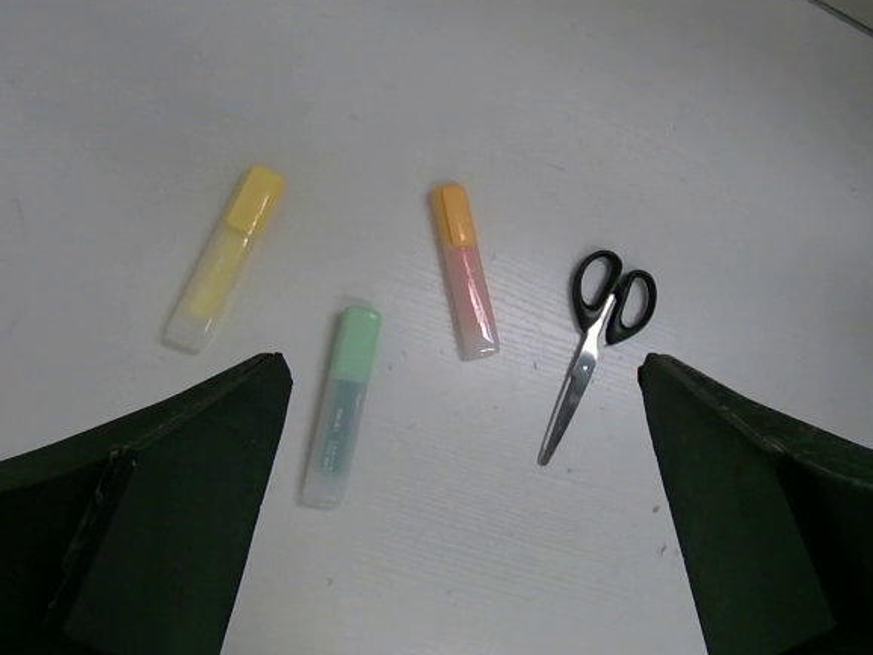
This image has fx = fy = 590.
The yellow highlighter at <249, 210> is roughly 0.9 inches across.
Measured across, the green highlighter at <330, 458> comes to 0.9 inches.
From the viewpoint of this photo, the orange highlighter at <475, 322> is 15.2 inches away.
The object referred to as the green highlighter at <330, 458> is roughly 4.7 inches long.
